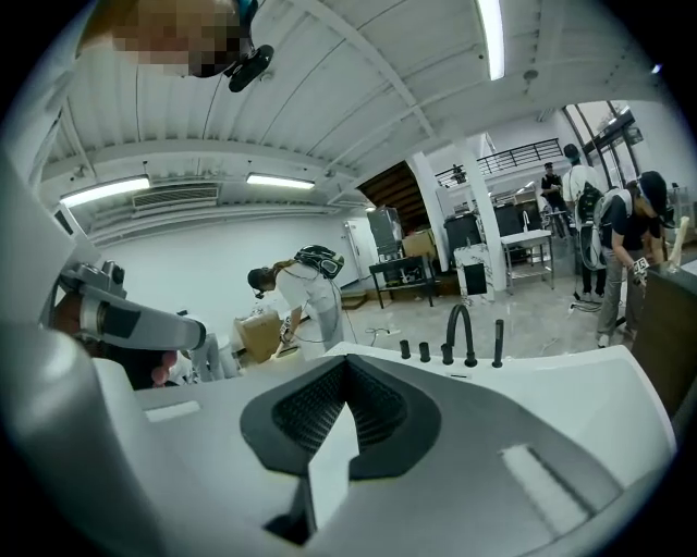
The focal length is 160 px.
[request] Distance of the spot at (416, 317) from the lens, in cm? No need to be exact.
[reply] 232 centimetres
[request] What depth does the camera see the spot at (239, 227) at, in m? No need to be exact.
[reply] 2.90 metres
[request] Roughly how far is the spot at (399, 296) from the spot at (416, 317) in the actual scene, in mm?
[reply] 970 millimetres
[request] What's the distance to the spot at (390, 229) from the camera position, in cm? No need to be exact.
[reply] 334 centimetres
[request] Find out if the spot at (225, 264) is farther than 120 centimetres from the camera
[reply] yes
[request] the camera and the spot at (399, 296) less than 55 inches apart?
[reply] no
